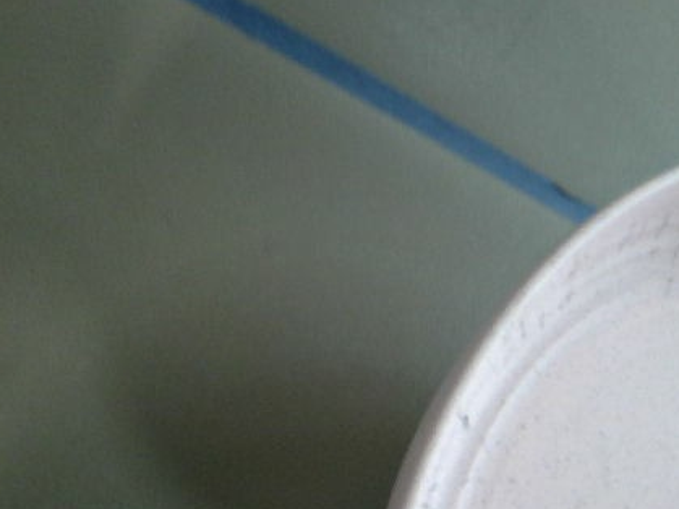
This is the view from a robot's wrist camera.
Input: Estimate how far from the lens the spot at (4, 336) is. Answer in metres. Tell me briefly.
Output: Close to 0.220 m.
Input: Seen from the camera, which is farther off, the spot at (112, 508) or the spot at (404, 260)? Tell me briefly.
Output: The farther one is the spot at (404, 260).
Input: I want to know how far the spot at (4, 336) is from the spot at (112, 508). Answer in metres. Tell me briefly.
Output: Roughly 0.064 m.
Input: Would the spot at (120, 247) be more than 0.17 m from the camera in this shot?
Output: Yes.
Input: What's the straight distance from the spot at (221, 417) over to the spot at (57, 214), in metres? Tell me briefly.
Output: I'd say 0.083 m.
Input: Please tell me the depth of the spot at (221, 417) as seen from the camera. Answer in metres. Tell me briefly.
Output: That's 0.247 m.
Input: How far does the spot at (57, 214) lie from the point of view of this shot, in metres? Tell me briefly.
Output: It's 0.225 m away.
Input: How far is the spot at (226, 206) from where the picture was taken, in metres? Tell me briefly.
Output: Roughly 0.246 m from the viewpoint.
